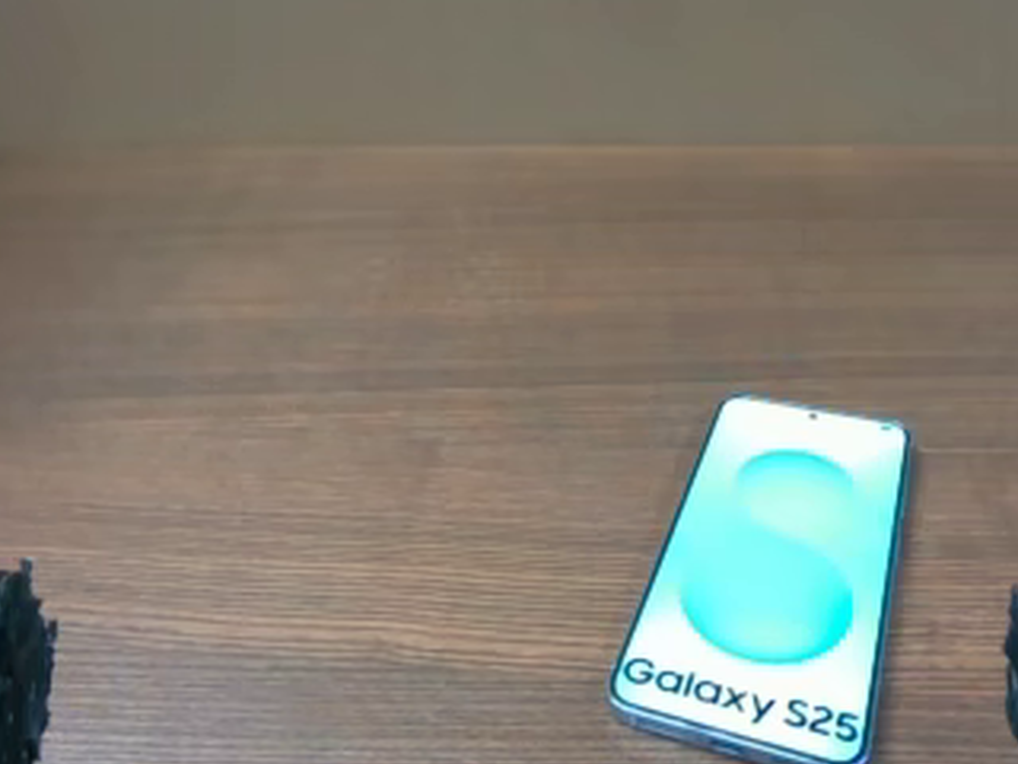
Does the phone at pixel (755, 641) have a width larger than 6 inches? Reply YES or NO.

NO.

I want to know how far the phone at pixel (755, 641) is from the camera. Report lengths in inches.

11.7 inches.

